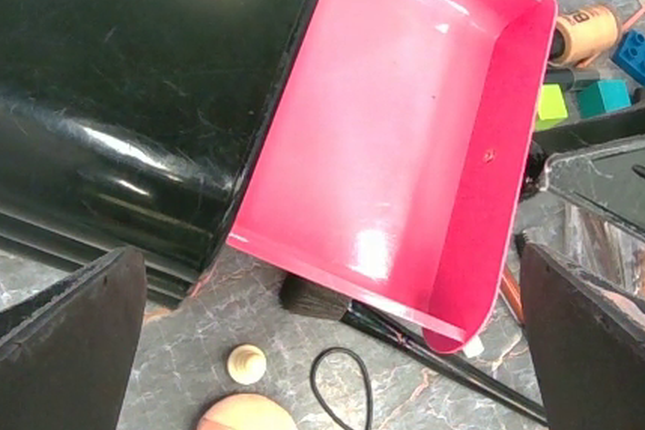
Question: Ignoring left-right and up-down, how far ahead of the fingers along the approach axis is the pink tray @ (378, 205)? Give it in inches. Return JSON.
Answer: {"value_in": 3.5}

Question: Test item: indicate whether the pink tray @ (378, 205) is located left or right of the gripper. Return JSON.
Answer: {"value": "right"}

